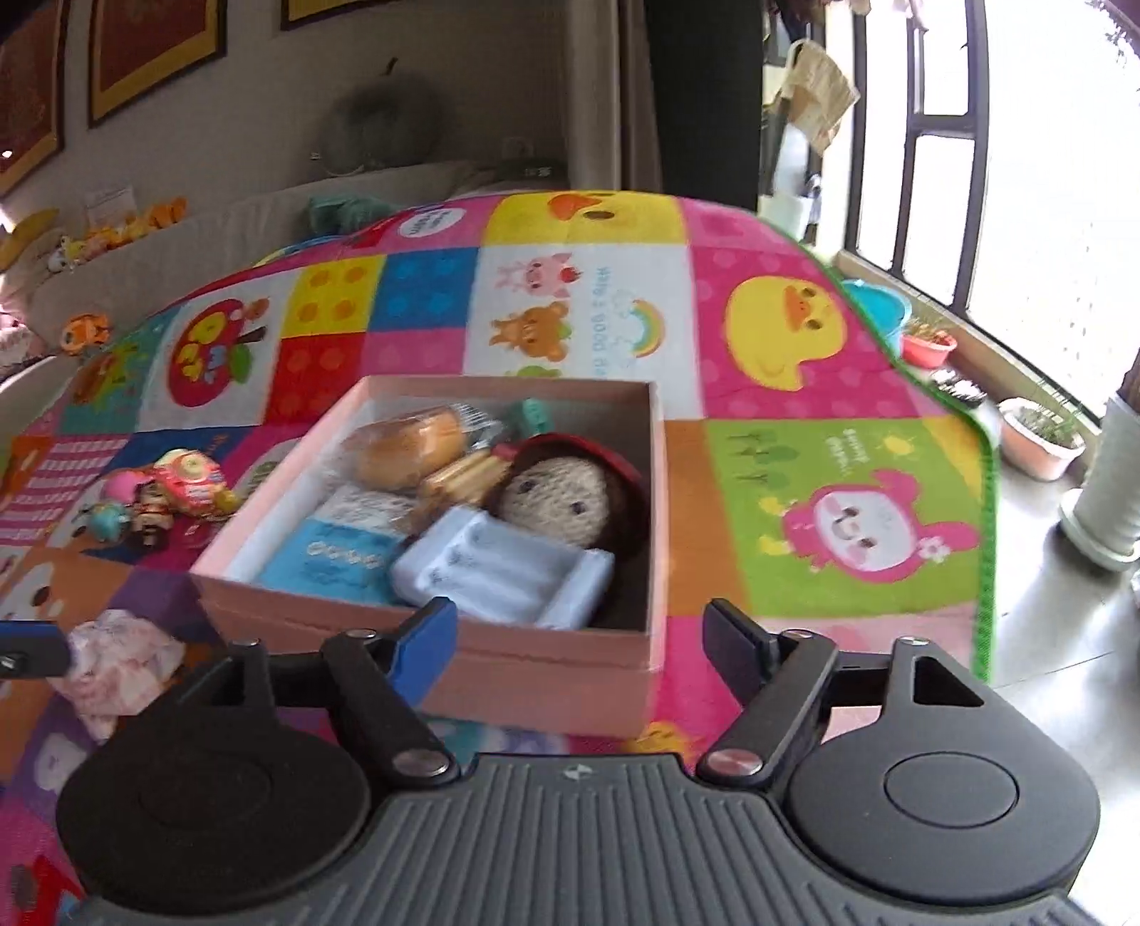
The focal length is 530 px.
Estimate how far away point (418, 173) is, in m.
0.992
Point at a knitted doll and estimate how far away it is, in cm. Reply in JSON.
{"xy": [563, 498], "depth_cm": 23.2}
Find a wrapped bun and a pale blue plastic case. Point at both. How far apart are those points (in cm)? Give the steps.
Wrapped bun: pixel (414, 445), depth ≈ 27.1 cm
Pale blue plastic case: pixel (499, 570), depth ≈ 21.1 cm
Gap across the image ≈ 7.7 cm
Depth gap = 27.1 - 21.1 = 6.0 cm
Distance = √(gap across the image² + depth gap²) = √(7.7² + 6.0²) = 9.8 cm
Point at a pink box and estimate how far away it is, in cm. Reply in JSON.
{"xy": [542, 662], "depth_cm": 17.3}
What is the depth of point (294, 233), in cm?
100.4
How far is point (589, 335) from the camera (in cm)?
44.3
